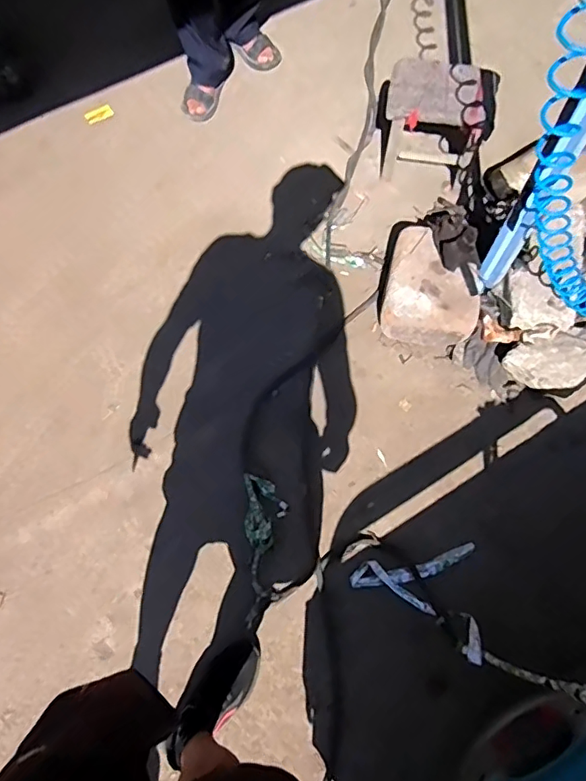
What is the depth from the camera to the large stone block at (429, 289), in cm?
137.5
